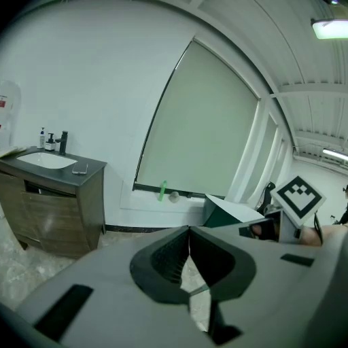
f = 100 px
Prompt: What is the depth value of point 177,106?
A) 1.0 meters
B) 0.5 meters
Response: A

Prompt: What is the depth value of point 159,169?
A) 1.2 meters
B) 2.0 meters
C) 0.7 meters
D) 0.4 meters
Response: A

Prompt: What is the depth value of point 239,146?
A) 2.5 meters
B) 1.5 meters
Response: B

Prompt: What is the depth value of point 229,176?
A) 2.9 meters
B) 1.6 meters
Response: B

Prompt: What is the depth value of point 98,181?
A) 1.2 meters
B) 2.1 meters
C) 0.7 meters
D) 0.4 meters
Response: C

Prompt: What is the depth value of point 235,200?
A) 1.0 meters
B) 1.6 meters
Response: B

Prompt: What depth would a depth sensor at the camera report for point 221,151?
A) 0.8 meters
B) 4.1 meters
C) 2.4 meters
D) 1.4 meters
Response: D

